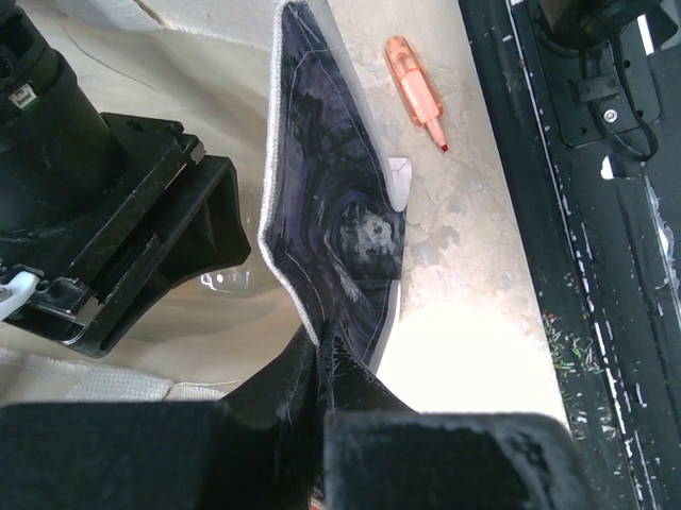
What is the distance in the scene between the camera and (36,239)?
0.460ft

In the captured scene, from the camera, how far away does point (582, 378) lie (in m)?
0.367

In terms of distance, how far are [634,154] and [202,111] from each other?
15.55 inches

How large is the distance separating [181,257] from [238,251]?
4.6cm

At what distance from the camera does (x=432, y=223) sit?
1.270 ft

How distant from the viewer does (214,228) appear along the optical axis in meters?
0.211

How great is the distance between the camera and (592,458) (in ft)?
1.214

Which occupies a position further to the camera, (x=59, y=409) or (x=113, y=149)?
(x=113, y=149)

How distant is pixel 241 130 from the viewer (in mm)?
421

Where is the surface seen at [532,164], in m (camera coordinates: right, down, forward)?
(0.163, -0.083, 0.360)

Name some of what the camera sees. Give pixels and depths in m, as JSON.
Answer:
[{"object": "stick", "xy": [417, 90], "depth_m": 0.369}]

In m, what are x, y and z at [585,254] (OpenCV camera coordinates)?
(0.204, -0.003, 0.350)

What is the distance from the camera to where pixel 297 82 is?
0.434 feet

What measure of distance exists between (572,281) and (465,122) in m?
0.169

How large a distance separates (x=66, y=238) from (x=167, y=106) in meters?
0.323

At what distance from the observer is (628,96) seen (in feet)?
1.071

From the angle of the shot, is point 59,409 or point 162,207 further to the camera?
point 162,207

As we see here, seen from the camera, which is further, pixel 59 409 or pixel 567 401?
pixel 567 401
